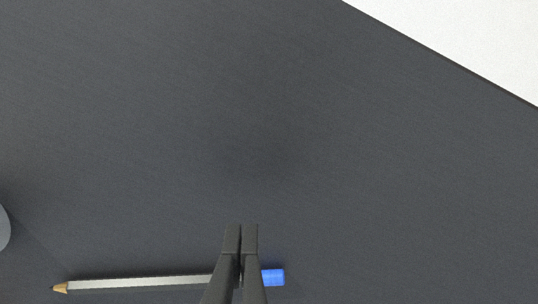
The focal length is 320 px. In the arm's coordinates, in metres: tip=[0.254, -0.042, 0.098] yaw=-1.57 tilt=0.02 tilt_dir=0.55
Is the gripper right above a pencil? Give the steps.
Pencil: at (153, 283)
Spot straight below the gripper: (248, 196)
Gap right in the image ≈ -0.058 m
Gap up in the image ≈ -0.058 m
Image right, in the arm's axes = (cos(yaw), sin(yaw)) = (cos(-1.57), sin(-1.57)) = (0.001, -1.000)
Image up, in the arm's axes = (-sin(yaw), cos(yaw)) = (1.000, 0.001)
Move = gap right * image right + gap up * image up = -0.058 * (0.001, -1.000) + (-0.058) * (1.000, 0.001) = (-0.058, 0.058) m
Target = tip + move = (0.254, -0.042) + (-0.058, 0.058) = (0.196, 0.016) m
Distance to move = sqrt((-0.058)^2 + 0.058^2) = 0.082 m
Lined up (within 0.02 m)? 0.082 >= 0.02, so no
